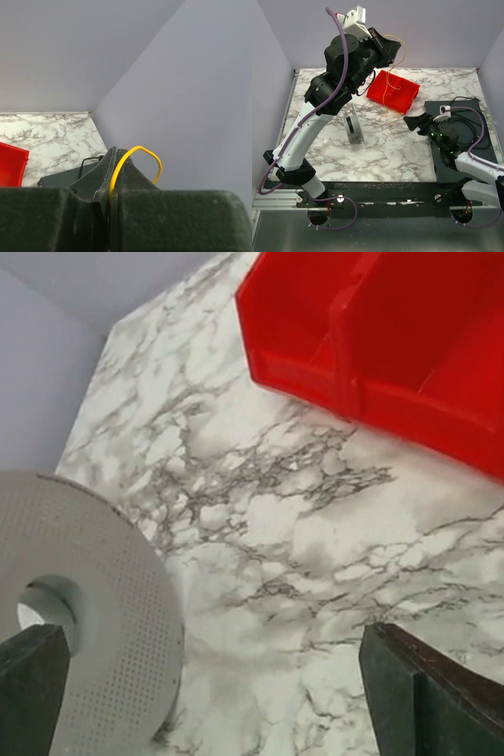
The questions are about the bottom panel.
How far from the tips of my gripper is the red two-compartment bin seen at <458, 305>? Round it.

28 centimetres

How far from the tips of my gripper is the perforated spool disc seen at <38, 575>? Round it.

25 centimetres

